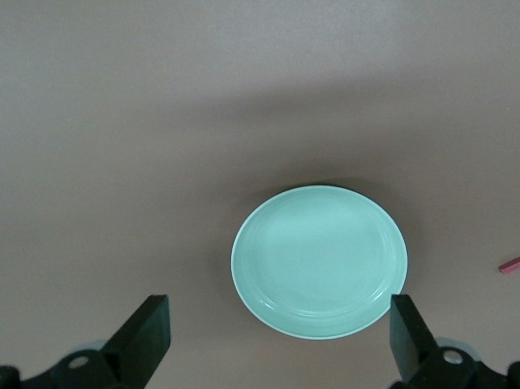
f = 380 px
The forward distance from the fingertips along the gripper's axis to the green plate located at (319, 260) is 270 mm.
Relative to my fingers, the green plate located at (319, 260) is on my right.
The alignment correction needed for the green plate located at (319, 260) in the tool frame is 27 mm right and 77 mm down.
